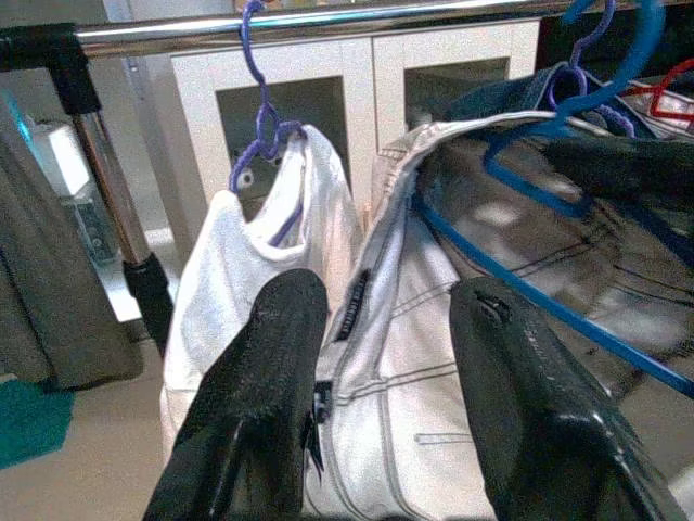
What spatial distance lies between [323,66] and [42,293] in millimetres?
779

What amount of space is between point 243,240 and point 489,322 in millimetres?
230

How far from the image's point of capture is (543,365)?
0.066 m

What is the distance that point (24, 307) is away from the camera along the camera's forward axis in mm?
982

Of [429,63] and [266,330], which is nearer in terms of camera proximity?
[266,330]

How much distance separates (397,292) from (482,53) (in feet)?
2.589

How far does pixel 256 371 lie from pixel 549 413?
42 millimetres

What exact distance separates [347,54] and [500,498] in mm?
840

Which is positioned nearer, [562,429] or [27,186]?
[562,429]

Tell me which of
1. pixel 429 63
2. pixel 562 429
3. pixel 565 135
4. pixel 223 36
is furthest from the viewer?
pixel 429 63

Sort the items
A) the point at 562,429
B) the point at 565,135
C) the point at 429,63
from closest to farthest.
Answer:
1. the point at 562,429
2. the point at 565,135
3. the point at 429,63

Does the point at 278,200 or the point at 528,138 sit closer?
the point at 528,138

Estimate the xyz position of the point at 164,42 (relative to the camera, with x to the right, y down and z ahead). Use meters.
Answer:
(-0.128, -0.151, 0.300)

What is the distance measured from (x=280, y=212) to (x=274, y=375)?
271 millimetres

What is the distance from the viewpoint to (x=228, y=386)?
0.065 metres

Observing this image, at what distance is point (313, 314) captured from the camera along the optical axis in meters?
0.086

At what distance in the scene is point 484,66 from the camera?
2.906 feet

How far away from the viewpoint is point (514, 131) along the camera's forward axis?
0.726 feet

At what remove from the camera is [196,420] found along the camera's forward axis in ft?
0.207

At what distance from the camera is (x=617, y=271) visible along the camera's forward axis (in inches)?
8.19

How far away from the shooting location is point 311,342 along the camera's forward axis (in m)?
0.082

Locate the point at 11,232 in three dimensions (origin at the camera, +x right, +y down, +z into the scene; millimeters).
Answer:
(-701, -64, 907)

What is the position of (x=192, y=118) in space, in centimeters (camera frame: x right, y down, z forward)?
(-27.6, -25.2, 76.7)
